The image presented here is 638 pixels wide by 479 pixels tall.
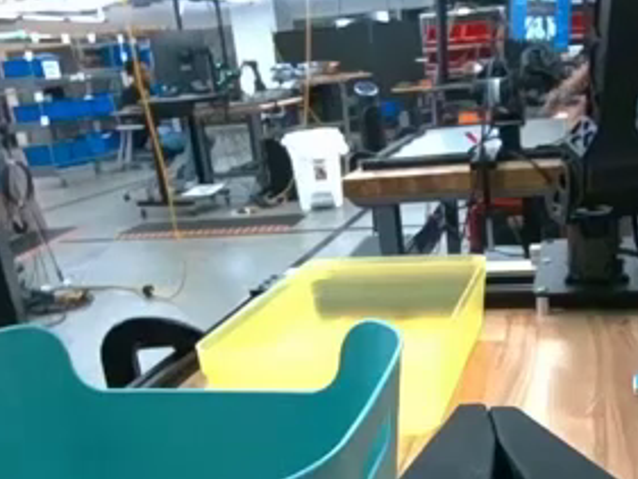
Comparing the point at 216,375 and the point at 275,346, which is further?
the point at 275,346

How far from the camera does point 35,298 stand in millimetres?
4053

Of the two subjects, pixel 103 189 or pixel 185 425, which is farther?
pixel 103 189

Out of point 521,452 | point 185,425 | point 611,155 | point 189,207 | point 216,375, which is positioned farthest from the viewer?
point 189,207

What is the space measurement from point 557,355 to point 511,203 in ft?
4.420

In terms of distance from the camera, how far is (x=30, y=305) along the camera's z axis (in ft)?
13.293

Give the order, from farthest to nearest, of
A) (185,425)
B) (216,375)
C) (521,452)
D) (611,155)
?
(611,155), (216,375), (185,425), (521,452)

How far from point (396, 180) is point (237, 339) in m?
1.258

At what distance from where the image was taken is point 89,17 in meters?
5.525

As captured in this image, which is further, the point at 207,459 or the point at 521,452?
the point at 207,459

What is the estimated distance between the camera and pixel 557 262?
2.596 feet

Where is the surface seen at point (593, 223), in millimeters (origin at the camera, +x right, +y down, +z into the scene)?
(272, -17, 703)

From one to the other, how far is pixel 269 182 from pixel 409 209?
3.239 meters

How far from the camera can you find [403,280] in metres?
0.781

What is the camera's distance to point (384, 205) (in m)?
1.922

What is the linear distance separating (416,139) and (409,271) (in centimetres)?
161.1

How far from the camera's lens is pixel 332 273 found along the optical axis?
79.7 cm

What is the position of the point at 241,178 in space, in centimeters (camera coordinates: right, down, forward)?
(-56.2, -45.3, 581.3)

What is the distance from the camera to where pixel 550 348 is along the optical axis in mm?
632

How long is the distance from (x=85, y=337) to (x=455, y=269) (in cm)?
307.8

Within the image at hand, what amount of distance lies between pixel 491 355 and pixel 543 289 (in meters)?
0.131

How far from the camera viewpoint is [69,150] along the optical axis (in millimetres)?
5924

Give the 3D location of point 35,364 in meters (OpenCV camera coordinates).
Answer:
(-0.164, 0.074, 0.452)
